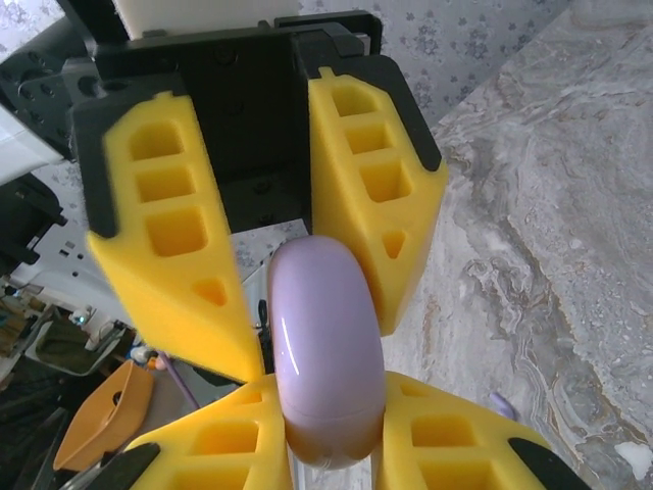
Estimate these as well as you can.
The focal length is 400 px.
Operator: Between the lilac charging case near (324, 347) and pixel (635, 221), which is at greater depth?
Robot: pixel (635, 221)
Operator: Of the two, pixel (446, 179) and pixel (316, 357), which one is farther back?
Robot: pixel (446, 179)
Operator: Does pixel (169, 274) or pixel (39, 314) sit farther from the camera?
Robot: pixel (39, 314)
Operator: At what distance from the camera does pixel (146, 347) appear, in centimeters?
Robot: 96.1 cm
Operator: In this photo, does pixel (345, 36) lie less than 20 cm from the point the shot was taken from? (Y/N)
Robot: Y
Operator: Let me check the distance from the lilac charging case near (324, 347) to pixel (146, 347). Measure in centimeters.
Robot: 102.3 cm
